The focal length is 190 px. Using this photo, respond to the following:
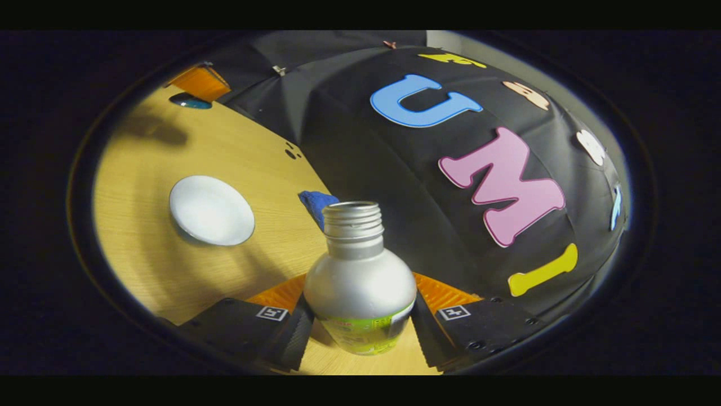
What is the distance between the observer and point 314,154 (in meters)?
0.665

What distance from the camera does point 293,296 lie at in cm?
10.2

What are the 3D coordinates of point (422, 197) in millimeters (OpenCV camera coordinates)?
(187, -74, 495)

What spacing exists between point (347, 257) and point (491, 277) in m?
0.515

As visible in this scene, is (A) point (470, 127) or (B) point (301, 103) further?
(B) point (301, 103)

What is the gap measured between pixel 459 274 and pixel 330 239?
49.1cm

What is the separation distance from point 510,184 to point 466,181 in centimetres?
14.0

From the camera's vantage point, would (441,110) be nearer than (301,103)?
Yes

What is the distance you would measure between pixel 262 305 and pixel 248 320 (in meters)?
0.016

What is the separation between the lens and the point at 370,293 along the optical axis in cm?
8.6

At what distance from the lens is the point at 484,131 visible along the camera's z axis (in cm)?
39.3

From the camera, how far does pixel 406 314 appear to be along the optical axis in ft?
0.313

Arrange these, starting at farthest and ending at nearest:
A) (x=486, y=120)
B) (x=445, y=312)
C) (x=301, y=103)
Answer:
(x=301, y=103)
(x=486, y=120)
(x=445, y=312)

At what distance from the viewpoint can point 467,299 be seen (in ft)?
0.287

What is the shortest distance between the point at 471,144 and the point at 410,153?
0.190 meters

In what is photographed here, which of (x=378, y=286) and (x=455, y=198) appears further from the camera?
(x=455, y=198)

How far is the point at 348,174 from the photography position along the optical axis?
0.602m

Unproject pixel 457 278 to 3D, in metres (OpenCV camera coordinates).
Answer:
(0.287, 0.185, 0.449)

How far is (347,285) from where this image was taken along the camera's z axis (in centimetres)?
8.8

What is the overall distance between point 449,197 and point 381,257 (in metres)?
0.444

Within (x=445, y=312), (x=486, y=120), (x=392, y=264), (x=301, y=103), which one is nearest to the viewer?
(x=445, y=312)

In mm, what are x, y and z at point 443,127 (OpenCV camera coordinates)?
(261, -318, 450)

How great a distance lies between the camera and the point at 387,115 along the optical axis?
519 mm
